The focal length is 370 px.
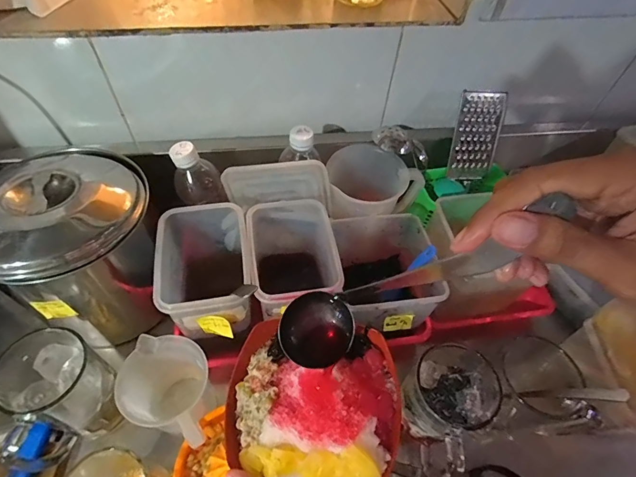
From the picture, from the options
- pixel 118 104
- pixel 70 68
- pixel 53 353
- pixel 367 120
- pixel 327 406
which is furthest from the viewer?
pixel 367 120

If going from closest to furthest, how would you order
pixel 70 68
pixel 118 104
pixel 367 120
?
pixel 70 68, pixel 118 104, pixel 367 120

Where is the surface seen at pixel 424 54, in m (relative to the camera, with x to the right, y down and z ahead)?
(0.155, -0.269, 0.537)

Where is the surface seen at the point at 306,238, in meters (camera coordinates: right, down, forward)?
(-0.017, -0.001, 0.533)

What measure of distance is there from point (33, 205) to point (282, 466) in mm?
366

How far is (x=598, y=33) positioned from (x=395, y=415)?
66.1cm

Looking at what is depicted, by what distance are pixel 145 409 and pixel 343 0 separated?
0.60 m

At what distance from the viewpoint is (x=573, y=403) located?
1.300ft

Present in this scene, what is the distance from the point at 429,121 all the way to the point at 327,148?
18.8 centimetres

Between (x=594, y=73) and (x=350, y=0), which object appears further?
(x=594, y=73)

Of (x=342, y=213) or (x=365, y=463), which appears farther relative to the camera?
(x=342, y=213)

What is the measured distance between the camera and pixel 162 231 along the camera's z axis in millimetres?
448

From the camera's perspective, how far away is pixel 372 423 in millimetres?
338

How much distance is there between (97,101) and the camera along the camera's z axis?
51.1cm

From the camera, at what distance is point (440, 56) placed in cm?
54.4

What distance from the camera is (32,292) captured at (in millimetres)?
418

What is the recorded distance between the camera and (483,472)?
0.47 metres

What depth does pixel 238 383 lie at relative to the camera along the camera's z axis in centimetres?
38.1

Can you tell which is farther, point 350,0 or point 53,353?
point 350,0

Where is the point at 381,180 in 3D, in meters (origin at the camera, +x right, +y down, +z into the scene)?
(0.104, -0.096, 0.600)

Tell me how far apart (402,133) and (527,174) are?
415 mm

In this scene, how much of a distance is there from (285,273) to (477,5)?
1.488 feet

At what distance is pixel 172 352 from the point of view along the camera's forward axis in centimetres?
43.1
